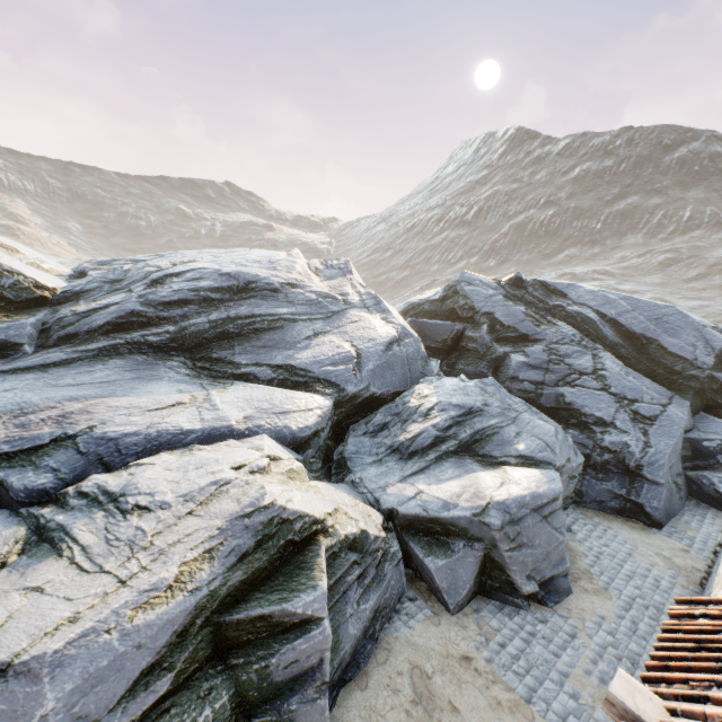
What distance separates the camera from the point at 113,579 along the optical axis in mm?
4449

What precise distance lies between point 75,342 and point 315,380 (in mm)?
8096

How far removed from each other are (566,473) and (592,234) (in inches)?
3040

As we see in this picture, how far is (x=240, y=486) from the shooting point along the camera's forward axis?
5.89 m

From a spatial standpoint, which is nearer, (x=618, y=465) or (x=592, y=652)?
(x=592, y=652)

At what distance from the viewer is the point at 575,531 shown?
10805mm

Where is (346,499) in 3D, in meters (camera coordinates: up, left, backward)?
(-3.13, 0.32, -8.19)

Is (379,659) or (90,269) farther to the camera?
(90,269)

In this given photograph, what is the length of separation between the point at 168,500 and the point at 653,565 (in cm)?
1217

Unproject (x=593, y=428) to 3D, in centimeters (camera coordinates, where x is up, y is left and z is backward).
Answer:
(-234, -813, -1259)

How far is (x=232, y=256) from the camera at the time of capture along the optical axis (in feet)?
55.2

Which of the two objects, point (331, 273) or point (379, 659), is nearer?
point (379, 659)

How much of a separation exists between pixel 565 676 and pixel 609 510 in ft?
22.2

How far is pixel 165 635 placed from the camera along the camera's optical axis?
4.03 metres

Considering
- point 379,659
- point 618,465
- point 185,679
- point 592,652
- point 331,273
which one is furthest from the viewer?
point 331,273

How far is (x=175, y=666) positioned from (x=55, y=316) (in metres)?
13.1

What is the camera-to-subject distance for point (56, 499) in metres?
6.72

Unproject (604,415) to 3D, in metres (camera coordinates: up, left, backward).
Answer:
(-1.90, -8.46, -12.56)

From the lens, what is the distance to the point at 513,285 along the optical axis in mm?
18516

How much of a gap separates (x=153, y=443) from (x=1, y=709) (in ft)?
15.9

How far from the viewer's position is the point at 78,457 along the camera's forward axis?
7453 millimetres

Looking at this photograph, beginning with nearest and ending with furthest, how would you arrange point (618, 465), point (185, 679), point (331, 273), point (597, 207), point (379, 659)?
1. point (185, 679)
2. point (379, 659)
3. point (618, 465)
4. point (331, 273)
5. point (597, 207)

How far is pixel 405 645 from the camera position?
7012 mm
